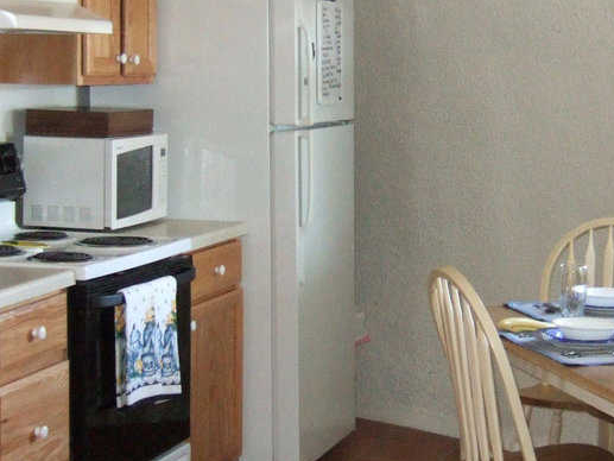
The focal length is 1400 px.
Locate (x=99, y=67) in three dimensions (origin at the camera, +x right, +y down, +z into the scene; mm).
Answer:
(-620, -487, 4184)

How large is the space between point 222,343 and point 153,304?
0.62 m

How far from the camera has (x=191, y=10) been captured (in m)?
4.48

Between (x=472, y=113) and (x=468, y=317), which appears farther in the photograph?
(x=472, y=113)

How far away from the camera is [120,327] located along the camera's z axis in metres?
3.65

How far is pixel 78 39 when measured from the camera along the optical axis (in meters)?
4.07

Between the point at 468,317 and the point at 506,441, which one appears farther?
the point at 506,441

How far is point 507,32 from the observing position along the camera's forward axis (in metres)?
4.88

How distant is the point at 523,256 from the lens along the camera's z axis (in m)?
4.96

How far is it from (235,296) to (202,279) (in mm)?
261

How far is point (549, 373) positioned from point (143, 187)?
1580 millimetres

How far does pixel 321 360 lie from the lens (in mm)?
4734

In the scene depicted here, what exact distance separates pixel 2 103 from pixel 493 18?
175 centimetres

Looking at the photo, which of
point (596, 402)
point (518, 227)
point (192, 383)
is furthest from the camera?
point (518, 227)

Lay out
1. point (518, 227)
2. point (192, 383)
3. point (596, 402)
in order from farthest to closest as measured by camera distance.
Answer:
point (518, 227), point (192, 383), point (596, 402)

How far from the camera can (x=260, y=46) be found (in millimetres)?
4418

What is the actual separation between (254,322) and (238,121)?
2.14 feet

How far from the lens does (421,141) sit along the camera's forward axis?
203 inches

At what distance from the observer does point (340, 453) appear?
195 inches

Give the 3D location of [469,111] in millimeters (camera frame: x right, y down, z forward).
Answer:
(584, -428, 5018)

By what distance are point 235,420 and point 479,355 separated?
1.50m

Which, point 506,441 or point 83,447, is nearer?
point 83,447

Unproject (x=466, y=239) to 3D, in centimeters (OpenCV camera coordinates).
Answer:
(58, 3, 510)
